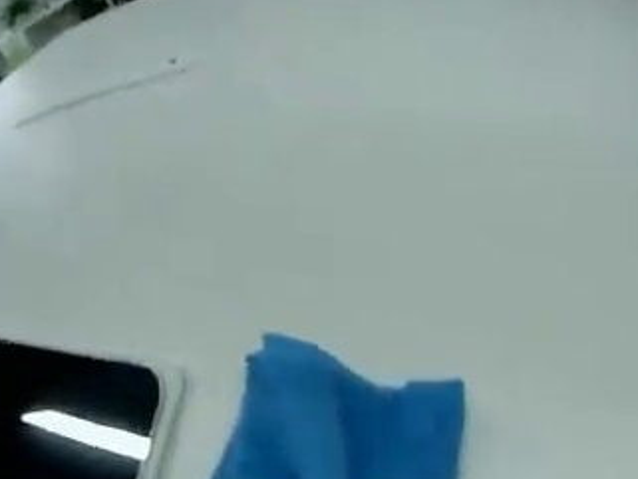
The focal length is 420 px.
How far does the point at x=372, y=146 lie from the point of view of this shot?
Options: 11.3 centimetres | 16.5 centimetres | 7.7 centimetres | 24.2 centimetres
24.2 centimetres
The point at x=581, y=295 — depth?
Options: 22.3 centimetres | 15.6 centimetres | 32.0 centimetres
15.6 centimetres
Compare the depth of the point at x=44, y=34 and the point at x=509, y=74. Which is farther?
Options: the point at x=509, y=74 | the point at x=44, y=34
the point at x=44, y=34
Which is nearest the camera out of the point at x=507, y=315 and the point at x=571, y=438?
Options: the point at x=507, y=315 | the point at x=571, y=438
the point at x=571, y=438
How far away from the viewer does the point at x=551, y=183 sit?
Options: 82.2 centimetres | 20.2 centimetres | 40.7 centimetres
20.2 centimetres
